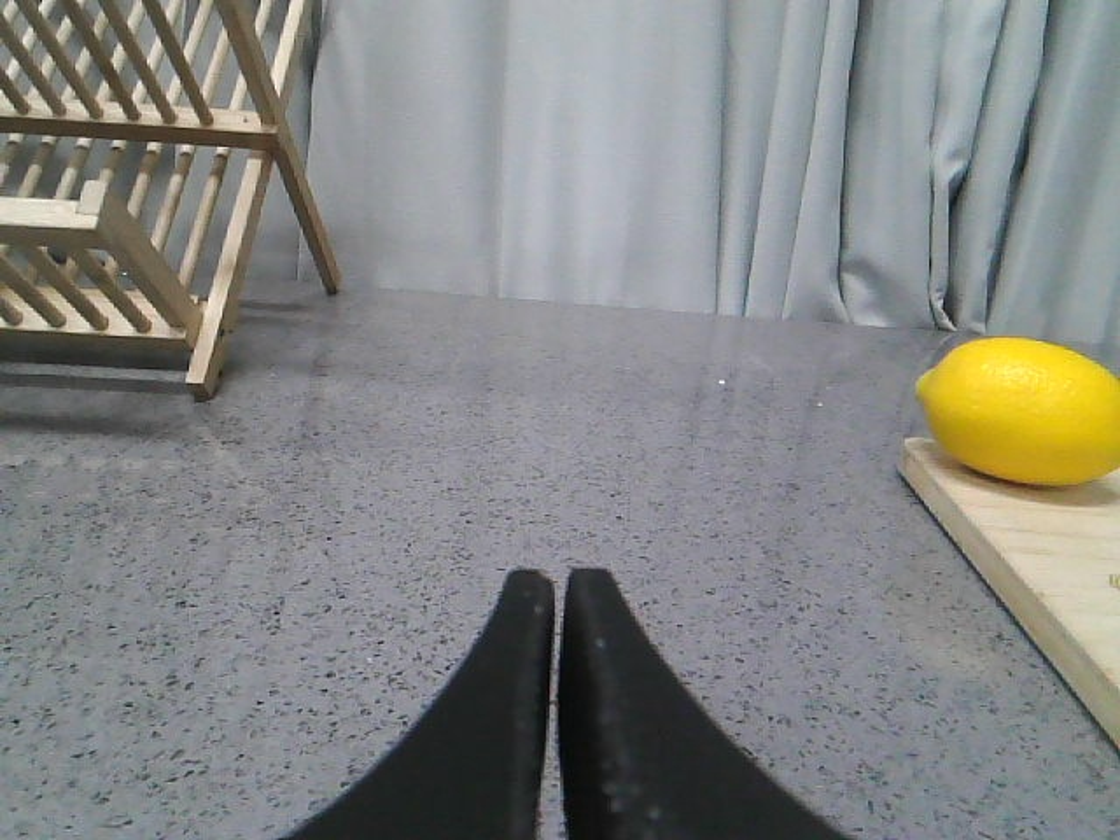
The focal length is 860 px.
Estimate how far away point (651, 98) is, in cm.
71.3
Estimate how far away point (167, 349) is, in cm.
48.4
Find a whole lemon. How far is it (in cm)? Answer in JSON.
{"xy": [1024, 410], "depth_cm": 36.3}
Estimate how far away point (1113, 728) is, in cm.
25.5
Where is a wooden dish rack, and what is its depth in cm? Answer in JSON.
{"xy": [126, 97], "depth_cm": 52.1}
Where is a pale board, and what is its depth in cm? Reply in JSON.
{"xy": [1043, 543], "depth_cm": 33.4}
